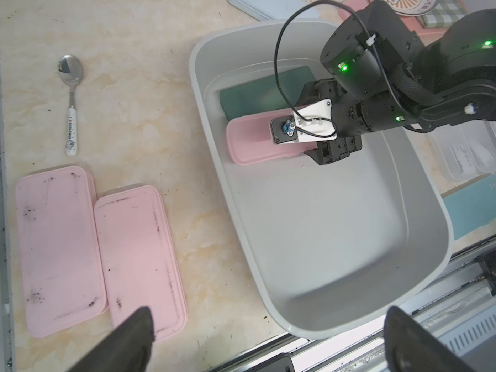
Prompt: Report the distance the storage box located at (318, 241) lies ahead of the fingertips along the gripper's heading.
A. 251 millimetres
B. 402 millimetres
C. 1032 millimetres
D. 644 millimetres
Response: A. 251 millimetres

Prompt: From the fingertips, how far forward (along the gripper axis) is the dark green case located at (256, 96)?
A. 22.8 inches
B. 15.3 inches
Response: B. 15.3 inches

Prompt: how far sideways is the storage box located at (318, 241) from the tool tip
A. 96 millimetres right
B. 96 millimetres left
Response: A. 96 millimetres right

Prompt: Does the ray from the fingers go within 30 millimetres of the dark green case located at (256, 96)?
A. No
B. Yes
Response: B. Yes

